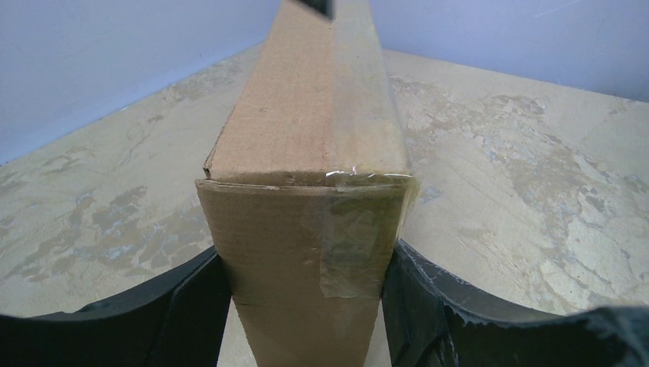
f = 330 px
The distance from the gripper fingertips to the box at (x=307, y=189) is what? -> 0.059 meters
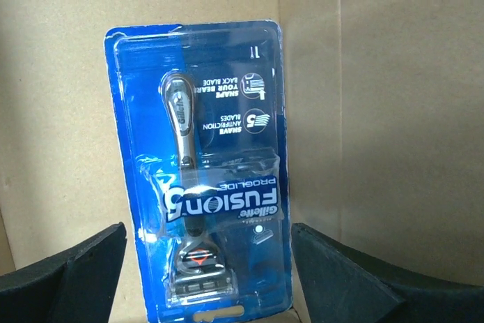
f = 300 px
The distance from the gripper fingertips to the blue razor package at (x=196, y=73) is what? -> 0.088 meters
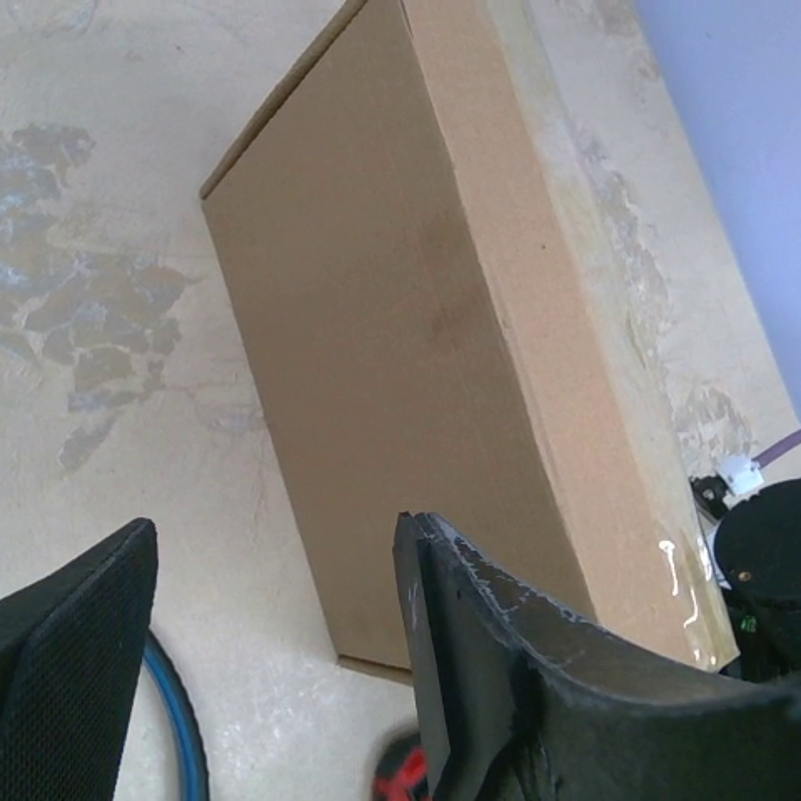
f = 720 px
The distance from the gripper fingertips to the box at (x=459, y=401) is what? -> 0.119 meters
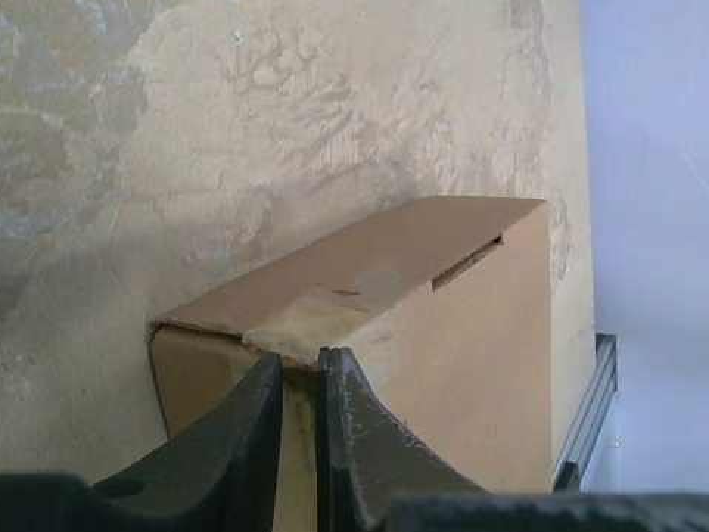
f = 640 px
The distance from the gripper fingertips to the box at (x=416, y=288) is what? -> 0.049 meters
